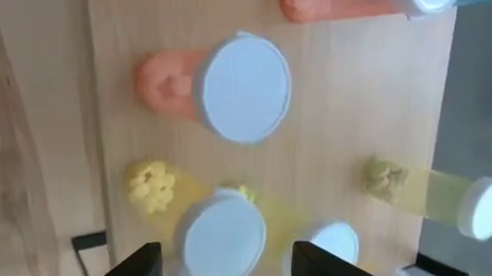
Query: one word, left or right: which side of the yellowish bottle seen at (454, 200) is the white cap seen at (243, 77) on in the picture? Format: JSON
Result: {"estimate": "left"}
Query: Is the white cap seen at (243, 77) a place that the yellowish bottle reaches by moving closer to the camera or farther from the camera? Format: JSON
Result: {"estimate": "closer"}
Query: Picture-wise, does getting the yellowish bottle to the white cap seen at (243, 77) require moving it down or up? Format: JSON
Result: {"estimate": "up"}
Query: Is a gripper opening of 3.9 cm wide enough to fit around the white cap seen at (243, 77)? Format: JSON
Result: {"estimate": true}
